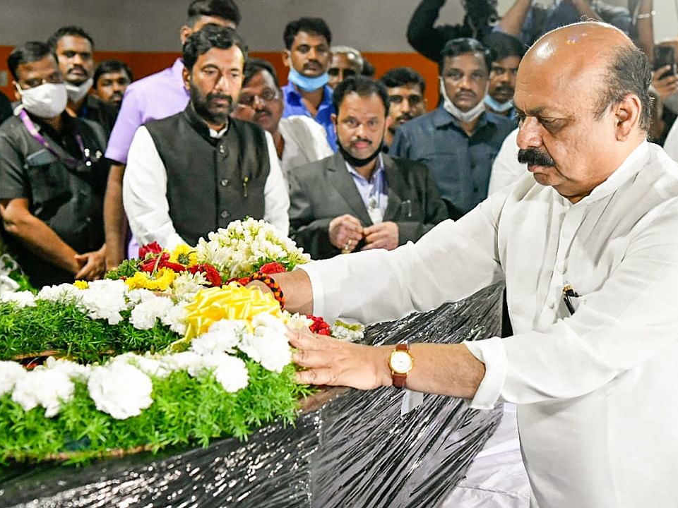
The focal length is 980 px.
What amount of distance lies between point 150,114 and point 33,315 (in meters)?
3.03

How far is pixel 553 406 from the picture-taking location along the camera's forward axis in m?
2.23

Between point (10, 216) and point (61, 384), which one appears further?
point (10, 216)

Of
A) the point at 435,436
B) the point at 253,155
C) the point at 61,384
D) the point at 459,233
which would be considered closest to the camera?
the point at 61,384

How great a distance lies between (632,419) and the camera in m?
2.14

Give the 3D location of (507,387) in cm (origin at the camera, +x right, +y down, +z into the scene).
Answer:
(35, 28, 203)

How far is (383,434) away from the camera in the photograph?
2.76 m

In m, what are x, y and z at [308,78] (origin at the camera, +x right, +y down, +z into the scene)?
(-0.21, -1.20, 6.67)

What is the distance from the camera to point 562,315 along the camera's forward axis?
2261 mm

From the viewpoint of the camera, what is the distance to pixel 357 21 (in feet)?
25.8

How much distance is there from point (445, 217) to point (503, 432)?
137 cm

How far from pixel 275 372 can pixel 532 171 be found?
762mm

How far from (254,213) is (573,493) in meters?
2.89

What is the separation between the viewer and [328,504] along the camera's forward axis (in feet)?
7.29

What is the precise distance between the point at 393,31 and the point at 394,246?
327 centimetres

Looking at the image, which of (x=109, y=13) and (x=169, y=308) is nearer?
(x=169, y=308)

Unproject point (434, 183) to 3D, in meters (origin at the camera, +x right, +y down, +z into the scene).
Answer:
(0.56, -0.41, 5.73)

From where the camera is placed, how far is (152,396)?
1765mm

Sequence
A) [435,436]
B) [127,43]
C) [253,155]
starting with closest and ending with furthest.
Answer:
[435,436]
[253,155]
[127,43]

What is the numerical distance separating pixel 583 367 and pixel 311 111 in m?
4.77

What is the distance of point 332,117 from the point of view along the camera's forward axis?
17.9ft

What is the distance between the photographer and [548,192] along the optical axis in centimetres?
245
